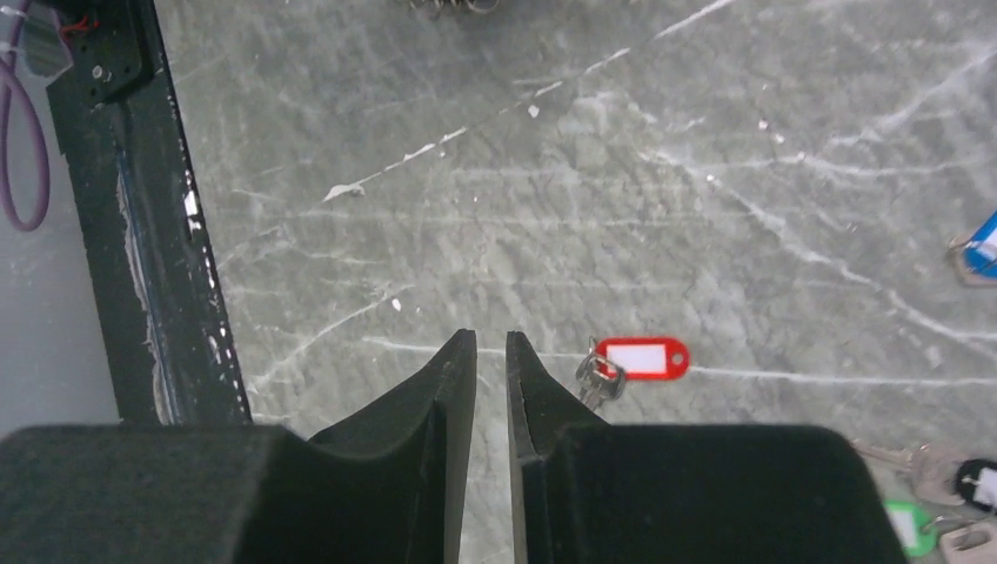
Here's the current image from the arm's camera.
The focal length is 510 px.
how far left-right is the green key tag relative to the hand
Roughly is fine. right: 19 cm
